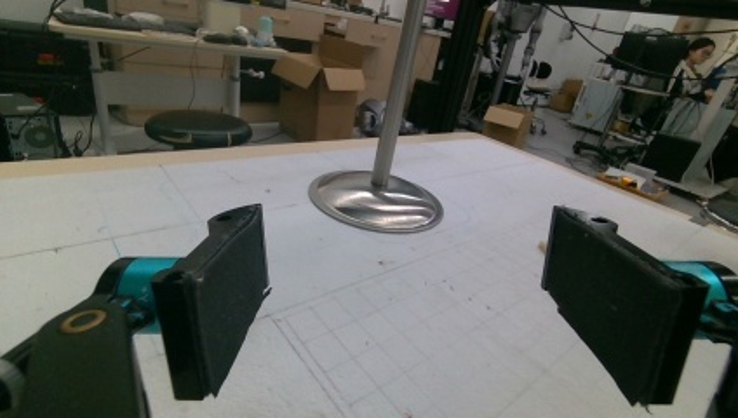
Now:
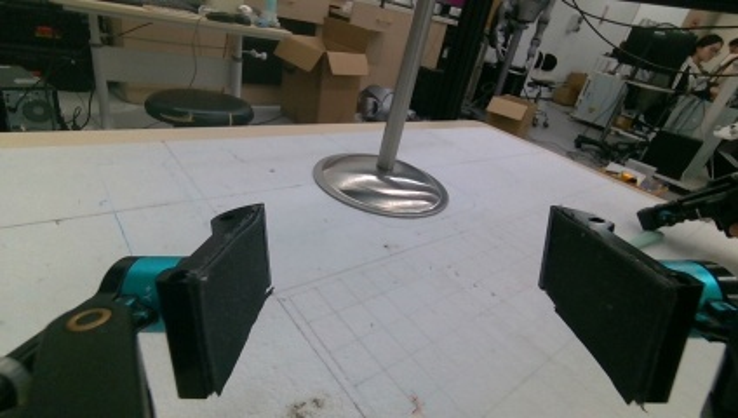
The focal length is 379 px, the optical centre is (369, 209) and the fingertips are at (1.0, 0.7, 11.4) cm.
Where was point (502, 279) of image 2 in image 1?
[497, 292]
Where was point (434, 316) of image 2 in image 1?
[429, 331]
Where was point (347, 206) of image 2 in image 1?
[342, 223]
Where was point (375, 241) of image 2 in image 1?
[370, 257]
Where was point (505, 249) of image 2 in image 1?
[500, 262]
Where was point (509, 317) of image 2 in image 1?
[504, 330]
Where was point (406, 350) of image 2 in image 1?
[401, 368]
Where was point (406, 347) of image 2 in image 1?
[401, 364]
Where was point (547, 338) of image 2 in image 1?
[543, 350]
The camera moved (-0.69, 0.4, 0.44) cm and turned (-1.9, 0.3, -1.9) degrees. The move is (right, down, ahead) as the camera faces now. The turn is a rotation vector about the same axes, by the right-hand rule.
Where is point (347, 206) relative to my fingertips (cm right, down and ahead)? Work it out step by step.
Same point in image 1: (342, 223)
Lens distortion: small
Without the rotation = (342, 223) rotated by (1.9, -0.3, 1.9) degrees = (340, 209)
Disparity in x = 340 - 347 = -7 px, too small to triangulate
Depth by eye ≈ 35.6 cm
Right of the camera = (x - centre x) * depth / focal length = (347 - 369) * 35.6 / 379 = -2.1 cm
Down from the camera = (y - centre y) * depth / focal length = (206 - 209) * 35.6 / 379 = -0.3 cm
From the fingertips = (right, down, depth) - fingertips = (-2.1, -0.3, 35.6) - (1.0, 0.7, 11.4) = (-3.1, -1.0, 24.2) cm
If I closed now, would that point be between the fingertips? no
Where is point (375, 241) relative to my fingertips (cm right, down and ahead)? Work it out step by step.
Same point in image 1: (370, 257)
Lens distortion: small
Without the rotation = (370, 257) rotated by (1.9, -0.3, 1.9) degrees = (367, 244)
Disparity in x = 367 - 375 = -8 px, too small to triangulate
Depth by eye ≈ 31.4 cm
Right of the camera = (x - centre x) * depth / focal length = (375 - 369) * 31.4 / 379 = 0.5 cm
Down from the camera = (y - centre y) * depth / focal length = (241 - 209) * 31.4 / 379 = 2.7 cm
From the fingertips = (right, down, depth) - fingertips = (0.5, 2.7, 31.4) - (1.0, 0.7, 11.4) = (-0.5, 2.0, 20.0) cm
If I closed now, would that point be between the fingertips? no
